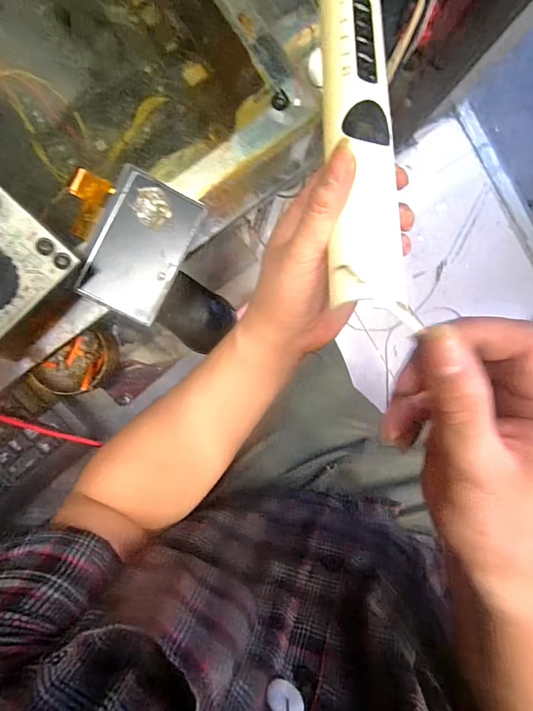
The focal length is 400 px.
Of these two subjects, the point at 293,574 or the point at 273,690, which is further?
the point at 293,574

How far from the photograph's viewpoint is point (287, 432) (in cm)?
57.0

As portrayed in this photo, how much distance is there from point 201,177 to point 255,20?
0.449 ft

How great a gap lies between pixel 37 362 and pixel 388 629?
33.7cm

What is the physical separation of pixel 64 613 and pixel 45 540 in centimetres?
6.0

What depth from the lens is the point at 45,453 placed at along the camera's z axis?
0.409m

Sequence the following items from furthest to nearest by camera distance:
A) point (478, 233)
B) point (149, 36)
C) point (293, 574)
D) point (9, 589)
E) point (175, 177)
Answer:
1. point (478, 233)
2. point (149, 36)
3. point (293, 574)
4. point (175, 177)
5. point (9, 589)

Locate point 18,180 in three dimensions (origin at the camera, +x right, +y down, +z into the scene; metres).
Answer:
(-0.224, -0.158, 0.359)

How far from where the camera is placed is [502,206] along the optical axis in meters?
1.246

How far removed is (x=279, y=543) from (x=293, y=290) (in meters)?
0.250

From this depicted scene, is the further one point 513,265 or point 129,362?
point 513,265

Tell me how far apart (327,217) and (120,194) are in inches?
6.51

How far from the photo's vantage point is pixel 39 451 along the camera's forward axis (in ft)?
1.341

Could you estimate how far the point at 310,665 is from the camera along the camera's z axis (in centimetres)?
27.1

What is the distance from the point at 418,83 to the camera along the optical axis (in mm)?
985

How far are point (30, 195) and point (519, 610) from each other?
48.3 cm

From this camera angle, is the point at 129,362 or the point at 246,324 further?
the point at 129,362

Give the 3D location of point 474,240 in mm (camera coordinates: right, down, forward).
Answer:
(638, -354, 1218)

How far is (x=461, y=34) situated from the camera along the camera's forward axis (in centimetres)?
80.2

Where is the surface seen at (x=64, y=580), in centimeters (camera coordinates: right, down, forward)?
(-12.9, 14.3, 25.2)

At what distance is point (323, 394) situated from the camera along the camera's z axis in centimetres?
58.4

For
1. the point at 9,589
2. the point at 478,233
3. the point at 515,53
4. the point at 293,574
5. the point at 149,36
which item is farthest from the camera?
the point at 515,53

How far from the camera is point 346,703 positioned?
0.827 ft
